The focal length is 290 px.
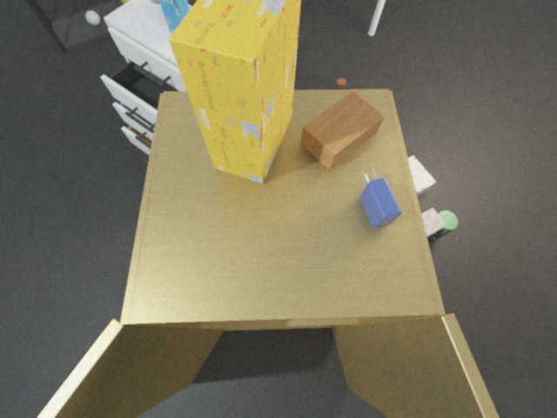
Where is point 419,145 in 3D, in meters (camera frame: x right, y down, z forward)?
(0.555, -0.249, 1.147)

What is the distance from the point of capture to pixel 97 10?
55.79 inches

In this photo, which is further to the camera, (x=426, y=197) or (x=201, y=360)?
(x=426, y=197)

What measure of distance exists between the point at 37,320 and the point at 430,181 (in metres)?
1.33

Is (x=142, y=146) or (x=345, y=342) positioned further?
(x=142, y=146)

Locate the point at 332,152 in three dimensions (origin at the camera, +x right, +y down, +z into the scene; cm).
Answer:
(6.2, -6.5, 33.8)

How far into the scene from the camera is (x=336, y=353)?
0.85 metres

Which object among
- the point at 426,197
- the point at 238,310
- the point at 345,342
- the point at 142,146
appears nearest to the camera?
the point at 238,310

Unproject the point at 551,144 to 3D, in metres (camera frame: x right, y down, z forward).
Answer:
(1.087, -0.255, 1.158)

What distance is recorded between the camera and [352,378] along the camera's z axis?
73.8 centimetres

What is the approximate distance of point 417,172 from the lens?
1024mm

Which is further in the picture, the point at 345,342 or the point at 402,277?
the point at 345,342

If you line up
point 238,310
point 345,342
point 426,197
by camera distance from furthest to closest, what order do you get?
point 426,197 > point 345,342 > point 238,310

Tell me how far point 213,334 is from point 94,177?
74.7cm

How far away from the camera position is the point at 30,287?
914 millimetres

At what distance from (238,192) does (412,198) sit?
0.21 m

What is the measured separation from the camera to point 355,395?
0.81 metres

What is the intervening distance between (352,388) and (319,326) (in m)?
0.18

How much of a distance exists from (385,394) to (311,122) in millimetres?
488

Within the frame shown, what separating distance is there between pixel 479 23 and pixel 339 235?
1.74m

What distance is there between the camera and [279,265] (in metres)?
0.32

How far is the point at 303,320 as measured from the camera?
0.59 metres

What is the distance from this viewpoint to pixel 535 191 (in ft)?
3.52
